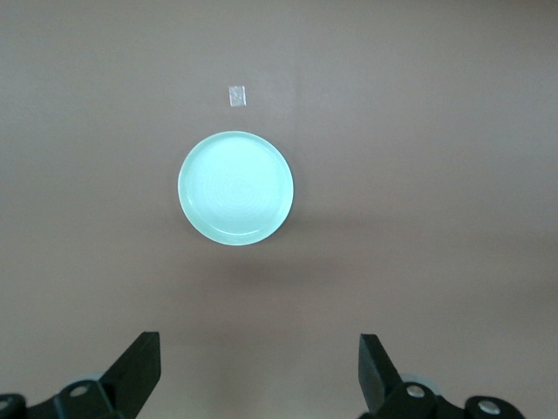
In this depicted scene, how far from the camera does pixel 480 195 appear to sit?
0.566 m

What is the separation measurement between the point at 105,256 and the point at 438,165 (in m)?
0.581

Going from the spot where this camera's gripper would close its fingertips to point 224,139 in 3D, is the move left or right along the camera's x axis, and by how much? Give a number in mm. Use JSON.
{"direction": "left", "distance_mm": 81}

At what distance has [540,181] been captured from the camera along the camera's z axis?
1.848ft

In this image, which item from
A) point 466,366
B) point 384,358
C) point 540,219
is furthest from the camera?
point 466,366

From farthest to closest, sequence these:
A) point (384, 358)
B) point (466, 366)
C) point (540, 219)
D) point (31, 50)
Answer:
point (466, 366)
point (540, 219)
point (31, 50)
point (384, 358)

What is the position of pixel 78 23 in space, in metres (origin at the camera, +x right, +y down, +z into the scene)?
(-0.307, -0.286, 0.504)

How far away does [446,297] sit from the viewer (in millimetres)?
602

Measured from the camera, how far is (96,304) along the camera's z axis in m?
0.595

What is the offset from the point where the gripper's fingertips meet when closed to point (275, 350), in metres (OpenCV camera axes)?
(0.000, 0.189, 0.453)

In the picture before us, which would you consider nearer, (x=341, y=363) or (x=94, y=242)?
(x=94, y=242)

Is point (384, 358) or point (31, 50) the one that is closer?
point (384, 358)

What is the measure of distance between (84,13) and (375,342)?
1.992ft

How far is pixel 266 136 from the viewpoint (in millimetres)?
543

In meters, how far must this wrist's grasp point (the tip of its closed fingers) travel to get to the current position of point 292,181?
0.401

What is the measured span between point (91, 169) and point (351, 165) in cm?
42.4

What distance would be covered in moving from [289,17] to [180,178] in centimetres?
29.9

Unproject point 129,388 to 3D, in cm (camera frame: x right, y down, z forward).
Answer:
(-5.5, 6.3, 12.0)

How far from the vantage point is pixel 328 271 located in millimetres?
589

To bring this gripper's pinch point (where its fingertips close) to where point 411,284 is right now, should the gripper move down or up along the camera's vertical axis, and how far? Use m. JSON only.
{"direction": "down", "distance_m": 0.063}

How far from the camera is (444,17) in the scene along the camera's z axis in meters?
0.511

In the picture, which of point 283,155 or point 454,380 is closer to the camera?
point 283,155

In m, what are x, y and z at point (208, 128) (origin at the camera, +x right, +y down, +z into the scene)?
(-0.116, -0.135, 0.539)

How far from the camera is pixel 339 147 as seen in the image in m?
0.547

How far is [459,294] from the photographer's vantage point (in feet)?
1.974

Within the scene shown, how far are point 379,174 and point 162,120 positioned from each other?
361mm

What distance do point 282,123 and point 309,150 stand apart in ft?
0.197
